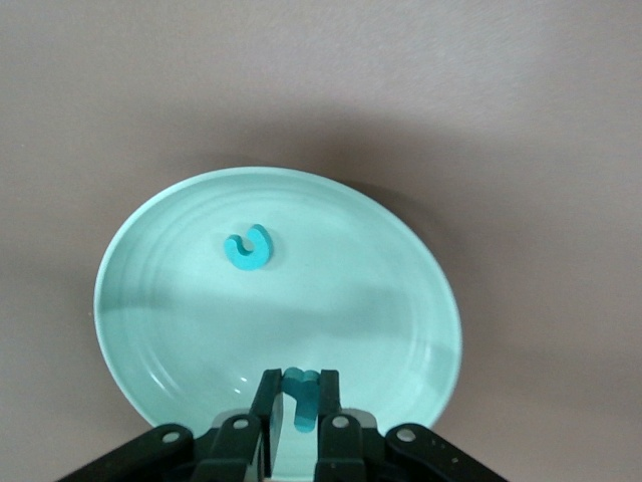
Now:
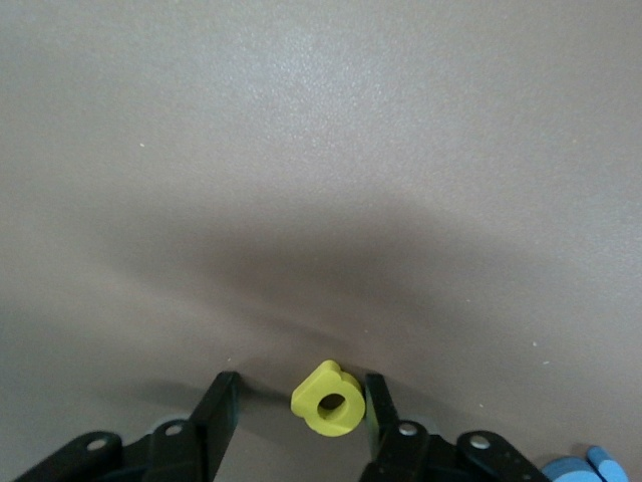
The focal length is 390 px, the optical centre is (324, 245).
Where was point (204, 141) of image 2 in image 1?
out of view
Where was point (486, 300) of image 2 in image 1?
out of view
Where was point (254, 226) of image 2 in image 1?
out of view
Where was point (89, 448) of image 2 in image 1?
on the gripper
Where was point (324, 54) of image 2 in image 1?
out of view
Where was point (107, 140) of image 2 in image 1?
out of view
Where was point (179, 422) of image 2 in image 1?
on the gripper
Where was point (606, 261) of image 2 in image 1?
out of view
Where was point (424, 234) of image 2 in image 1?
out of view
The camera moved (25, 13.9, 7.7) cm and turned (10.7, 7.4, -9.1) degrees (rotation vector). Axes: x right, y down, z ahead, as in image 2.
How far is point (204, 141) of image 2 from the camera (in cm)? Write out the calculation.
Match in image 1: out of view, so can't triangulate
Estimated depth: about 13.8 cm
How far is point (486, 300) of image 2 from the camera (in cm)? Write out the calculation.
Match in image 1: out of view, so can't triangulate
Estimated depth: about 14.6 cm
